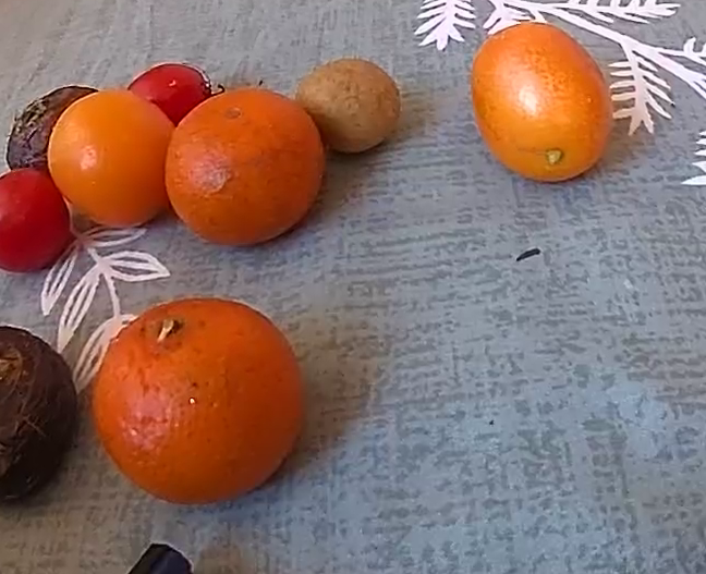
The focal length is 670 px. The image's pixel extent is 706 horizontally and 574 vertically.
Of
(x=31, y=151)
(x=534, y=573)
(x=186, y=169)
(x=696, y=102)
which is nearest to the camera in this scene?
(x=534, y=573)

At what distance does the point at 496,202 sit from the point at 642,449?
0.244ft

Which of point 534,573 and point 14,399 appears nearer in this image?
point 534,573

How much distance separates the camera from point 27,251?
173 millimetres

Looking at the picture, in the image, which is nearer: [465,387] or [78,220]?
[465,387]

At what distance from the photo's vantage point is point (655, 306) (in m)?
0.134

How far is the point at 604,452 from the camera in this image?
0.376 ft

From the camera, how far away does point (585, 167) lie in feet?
0.506

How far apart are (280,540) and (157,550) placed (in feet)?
0.078

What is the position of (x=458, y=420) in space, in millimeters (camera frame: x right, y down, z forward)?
(20, 26, 126)

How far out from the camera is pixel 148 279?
0.554ft

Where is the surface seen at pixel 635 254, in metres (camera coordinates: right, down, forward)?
(0.064, -0.009, 0.144)

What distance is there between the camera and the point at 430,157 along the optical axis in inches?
7.03

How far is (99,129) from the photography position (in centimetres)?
16.7

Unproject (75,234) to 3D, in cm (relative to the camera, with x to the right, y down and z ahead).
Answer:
(-8.3, -1.7, 18.9)

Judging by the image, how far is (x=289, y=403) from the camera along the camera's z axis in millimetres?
117

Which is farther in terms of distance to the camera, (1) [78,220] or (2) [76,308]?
(1) [78,220]

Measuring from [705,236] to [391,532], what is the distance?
0.100m

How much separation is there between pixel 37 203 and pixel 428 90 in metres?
0.118

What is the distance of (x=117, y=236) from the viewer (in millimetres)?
184

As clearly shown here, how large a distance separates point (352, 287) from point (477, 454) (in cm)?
5.1

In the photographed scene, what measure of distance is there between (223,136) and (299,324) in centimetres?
4.7

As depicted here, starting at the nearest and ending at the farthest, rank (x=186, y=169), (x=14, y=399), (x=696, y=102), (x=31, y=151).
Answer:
(x=14, y=399)
(x=186, y=169)
(x=696, y=102)
(x=31, y=151)
